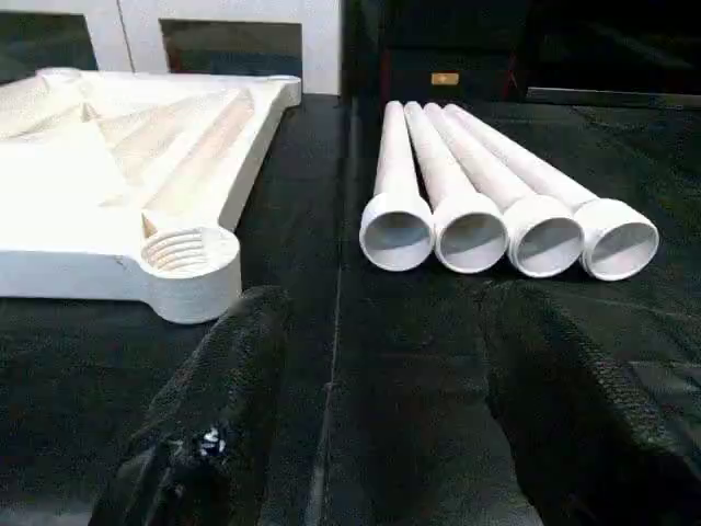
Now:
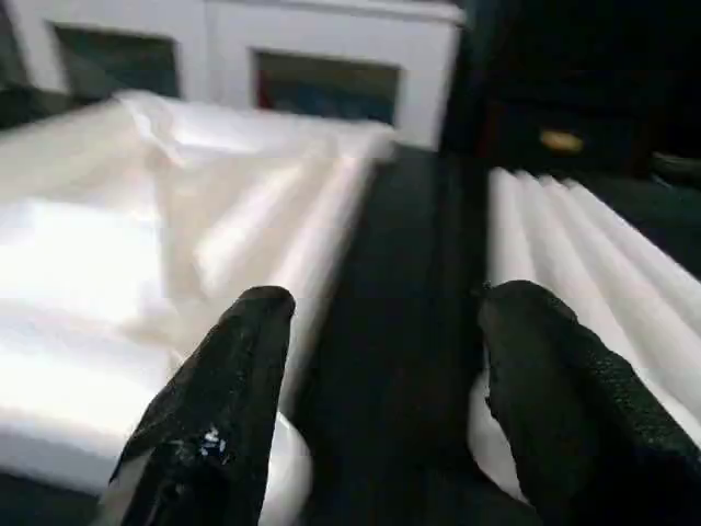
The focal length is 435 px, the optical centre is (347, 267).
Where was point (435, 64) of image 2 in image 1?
[327, 19]
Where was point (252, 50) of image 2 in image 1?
[159, 21]
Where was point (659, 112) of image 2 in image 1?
[520, 46]
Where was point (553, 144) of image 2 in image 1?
[440, 83]
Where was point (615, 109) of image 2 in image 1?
[485, 47]
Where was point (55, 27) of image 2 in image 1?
out of view
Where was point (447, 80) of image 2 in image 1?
[340, 33]
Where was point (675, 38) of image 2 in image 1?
out of view
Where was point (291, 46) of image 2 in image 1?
[196, 14]
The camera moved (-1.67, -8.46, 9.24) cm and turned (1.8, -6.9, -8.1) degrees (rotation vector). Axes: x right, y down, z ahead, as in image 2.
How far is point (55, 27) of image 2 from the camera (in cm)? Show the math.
Same point in image 1: out of view, so can't triangulate
Estimated depth: about 74.3 cm
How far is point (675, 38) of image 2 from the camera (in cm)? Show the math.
Same point in image 1: out of view, so can't triangulate
Estimated depth: about 58.9 cm
